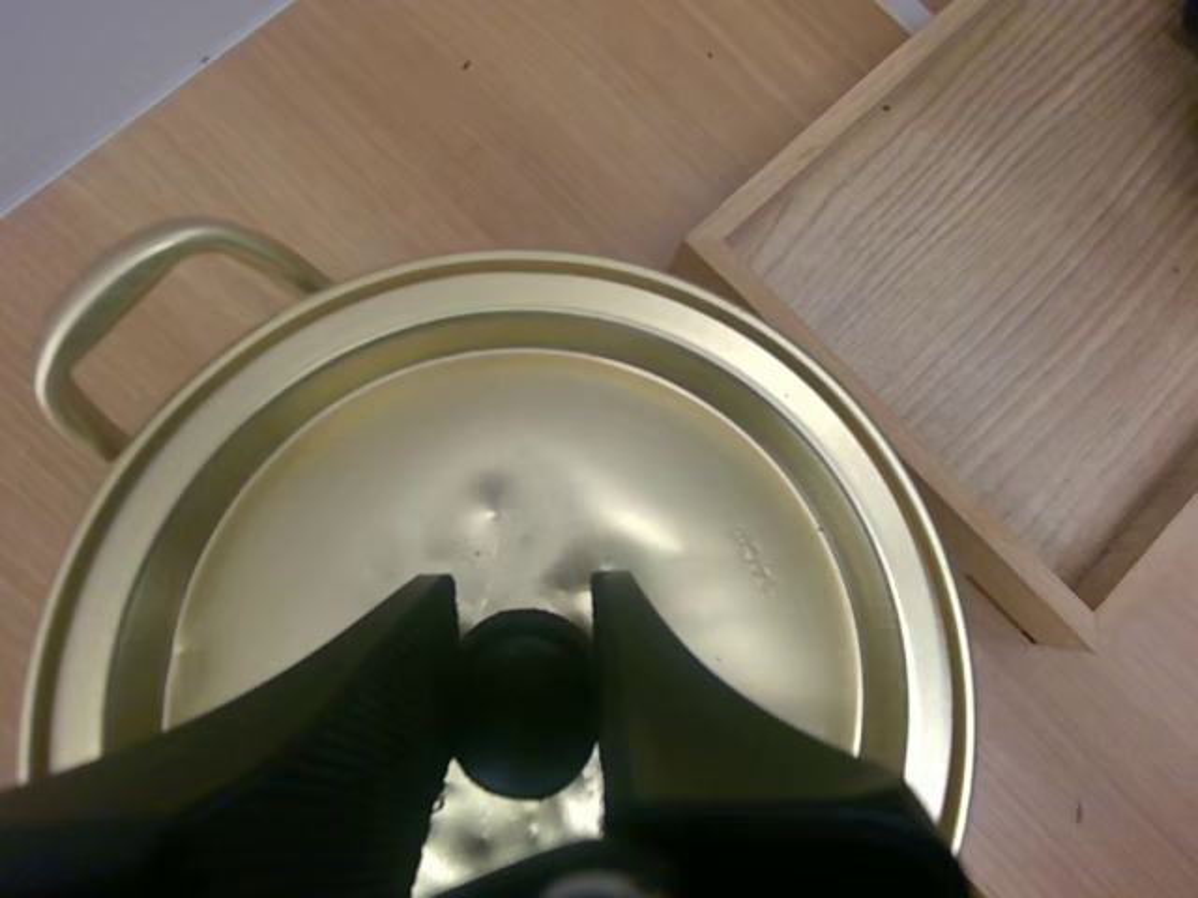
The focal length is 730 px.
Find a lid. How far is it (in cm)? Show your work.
Location: (510, 421)
Edges: (97, 501), (945, 562)
Size in the image = √((945 - 97)² + (562 - 501)²) = 850 px
Physical size ≈ 16.0 cm
Distance from the camera = focal length · physical size / size in the image = 730 · 16.0 / 850 = 13.7 cm
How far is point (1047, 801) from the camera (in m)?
0.211
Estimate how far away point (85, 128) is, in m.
0.218
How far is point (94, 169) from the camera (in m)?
0.219
